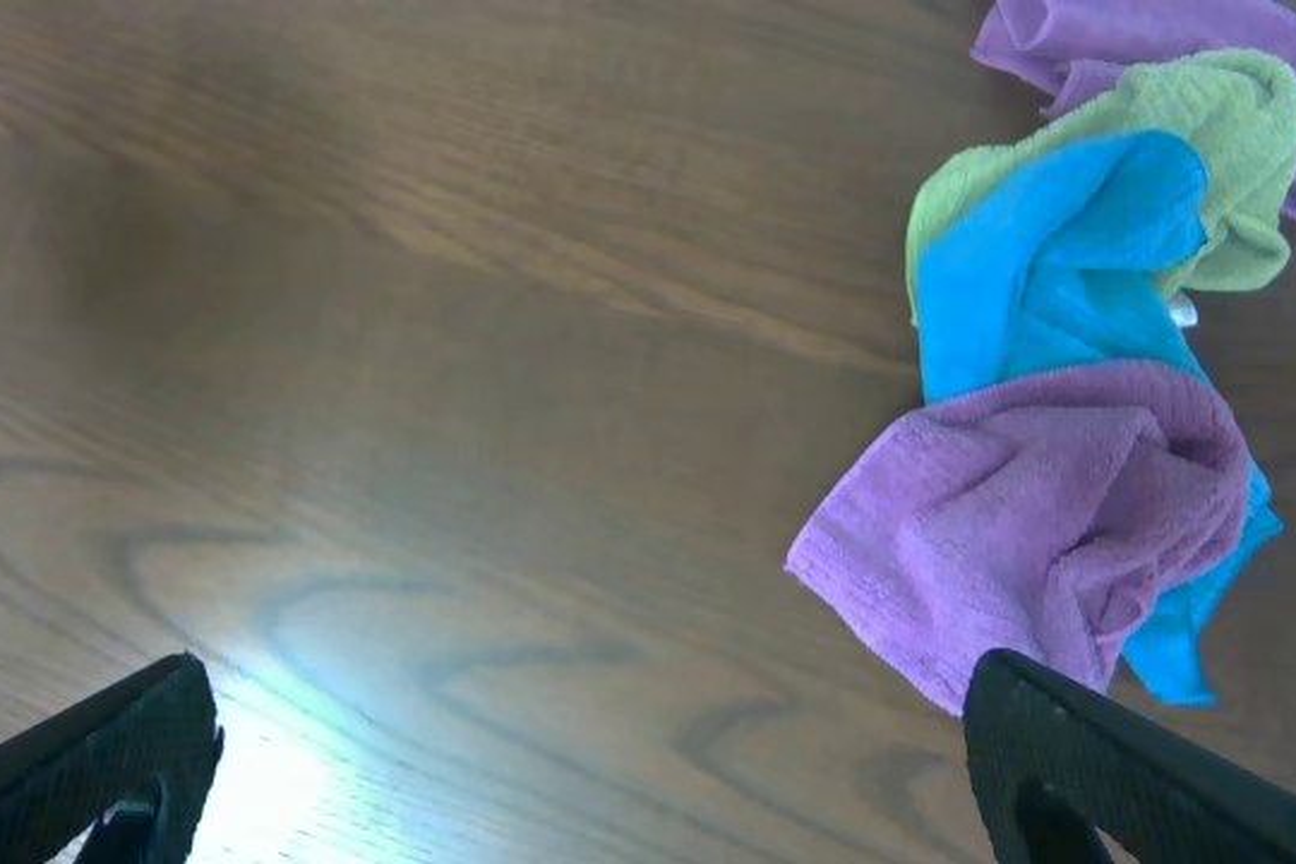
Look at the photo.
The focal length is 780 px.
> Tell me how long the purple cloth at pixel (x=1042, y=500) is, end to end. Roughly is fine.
At its longest, the purple cloth at pixel (x=1042, y=500) measures roughly 19 cm.
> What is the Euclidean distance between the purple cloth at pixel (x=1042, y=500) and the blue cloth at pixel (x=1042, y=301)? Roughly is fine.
The actual distance between the purple cloth at pixel (x=1042, y=500) and the blue cloth at pixel (x=1042, y=301) is close to 10 cm.
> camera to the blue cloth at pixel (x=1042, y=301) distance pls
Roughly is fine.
The scene depth at the blue cloth at pixel (x=1042, y=301) is 38 cm.
